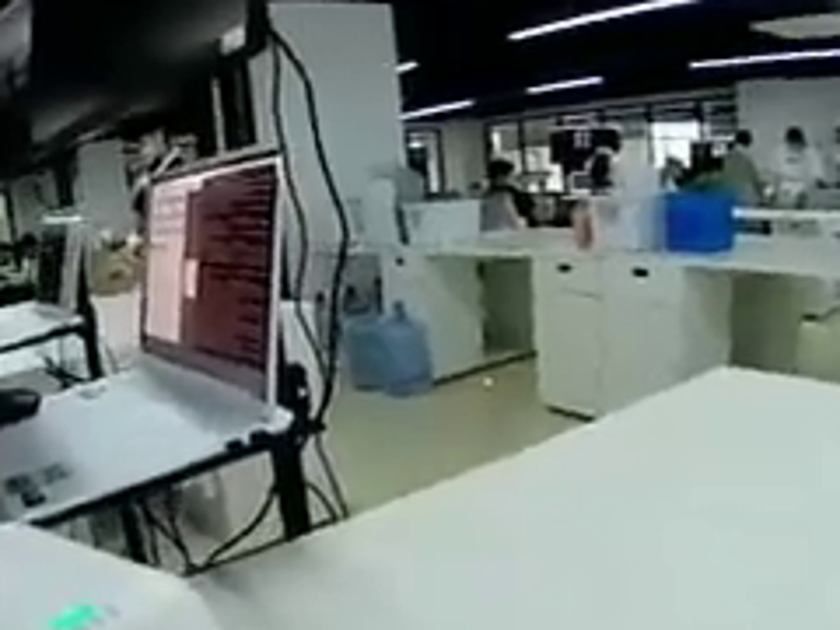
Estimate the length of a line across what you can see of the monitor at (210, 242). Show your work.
True size ≈ 21.3 cm
Opposite edges: (210, 166), (210, 376)
Apparent size = 376 - 166 = 210 px
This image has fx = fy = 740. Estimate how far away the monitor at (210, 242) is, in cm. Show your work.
Depth = focal length * true size / apparent size = 740 * 21.3 / 210 = 75.1 cm
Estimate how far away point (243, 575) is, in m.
0.644
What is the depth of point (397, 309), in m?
3.829
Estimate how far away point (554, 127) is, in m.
4.980
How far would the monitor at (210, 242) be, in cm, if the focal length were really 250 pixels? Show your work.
Depth = focal length * true size / apparent size = 250 * 21.3 / 210 = 25.4 cm
